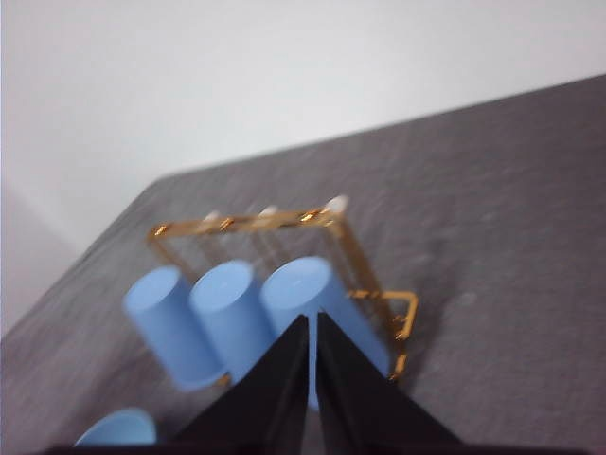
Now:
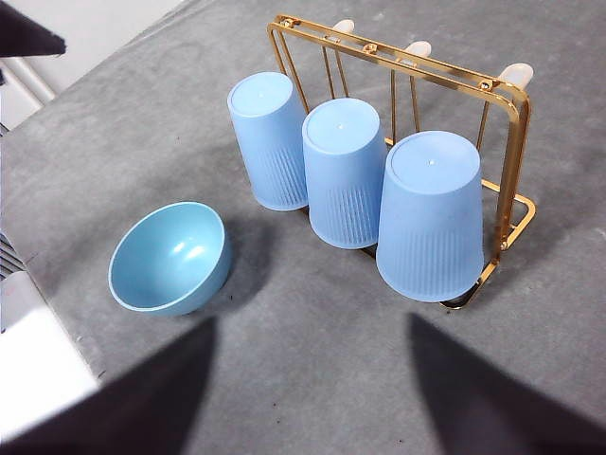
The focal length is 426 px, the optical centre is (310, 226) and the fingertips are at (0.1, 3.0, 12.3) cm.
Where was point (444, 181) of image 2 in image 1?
[309, 290]
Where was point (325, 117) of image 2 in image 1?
[208, 283]
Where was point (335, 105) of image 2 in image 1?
[214, 272]
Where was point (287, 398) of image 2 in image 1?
out of view
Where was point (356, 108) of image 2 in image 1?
[230, 268]
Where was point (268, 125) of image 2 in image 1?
[165, 309]
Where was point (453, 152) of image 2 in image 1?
[310, 268]
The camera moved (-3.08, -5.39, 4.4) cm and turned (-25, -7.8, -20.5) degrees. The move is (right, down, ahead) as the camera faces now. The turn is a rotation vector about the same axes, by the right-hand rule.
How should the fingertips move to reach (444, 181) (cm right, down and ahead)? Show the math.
Match in image 1: (309, 290)
Lens distortion: small
With the camera's turn undone = (309, 290) rotated by (25, 7.8, 20.5) degrees = (379, 110)
Shift in y = 110 - 181 = -71 px
Pixels from centre = 110 - 226 = -116 px
Depth = (focal length * move down - pixels from centre * move ahead) / shift = (426 * (-5.39) - (-116) * 4.4) / (-71) = (-2296.14 - (-510.4)) / (-71) = -1785.74 / (-71) = 25.2 cm
Right of the camera = (x - centre x) * depth / focal length = (444 - 310) * 25.2 / 426 = 7.9 cm
Down from the camera = (y - centre y) * depth / focal length = (181 - 226) * 25.2 / 426 = -2.7 cm
Offset = (right, down, depth) - fingertips = (7.9, -2.7, 25.2) - (0.1, 3.0, 12.3) = (7.8, -5.7, 12.9) cm
Between the fingers? no
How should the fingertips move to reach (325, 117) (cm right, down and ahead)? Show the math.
Match in image 1: (208, 283)
Lens distortion: small
With the camera's turn undone = (208, 283) rotated by (25, 7.8, 20.5) degrees = (284, 66)
Shift in y = 66 - 117 = -51 px
Pixels from centre = 66 - 226 = -160 px
Depth = (focal length * move down - pixels from centre * move ahead) / shift = (426 * (-5.39) - (-160) * 4.4) / (-51) = (-2296.14 - (-704)) / (-51) = -1592.14 / (-51) = 31.2 cm
Right of the camera = (x - centre x) * depth / focal length = (325 - 310) * 31.2 / 426 = 1.1 cm
Down from the camera = (y - centre y) * depth / focal length = (117 - 226) * 31.2 / 426 = -8.0 cm
Offset = (right, down, depth) - fingertips = (1.1, -8.0, 31.2) - (0.1, 3.0, 12.3) = (1.0, -11.0, 18.9) cm
Between the fingers? no
